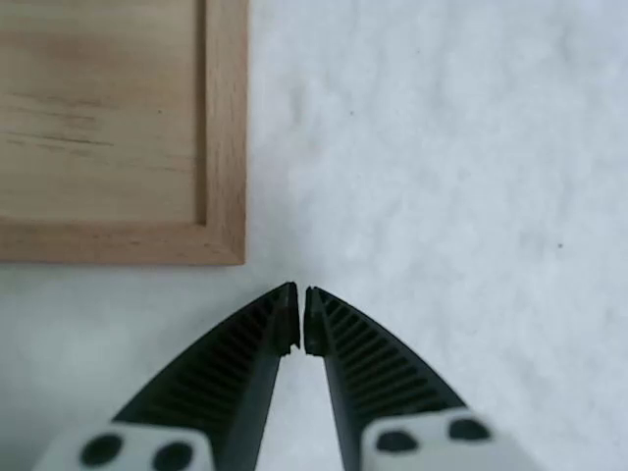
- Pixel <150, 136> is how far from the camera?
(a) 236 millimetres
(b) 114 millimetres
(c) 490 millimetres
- b
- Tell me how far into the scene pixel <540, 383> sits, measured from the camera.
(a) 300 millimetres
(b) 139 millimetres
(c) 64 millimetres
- b
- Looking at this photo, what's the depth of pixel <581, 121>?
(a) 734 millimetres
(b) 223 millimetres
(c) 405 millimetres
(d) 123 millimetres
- d
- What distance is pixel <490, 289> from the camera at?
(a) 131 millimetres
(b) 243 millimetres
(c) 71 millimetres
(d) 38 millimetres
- a
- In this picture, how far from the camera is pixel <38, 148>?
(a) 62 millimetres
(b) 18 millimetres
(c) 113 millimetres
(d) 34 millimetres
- c
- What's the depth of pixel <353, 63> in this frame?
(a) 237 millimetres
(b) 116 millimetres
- b
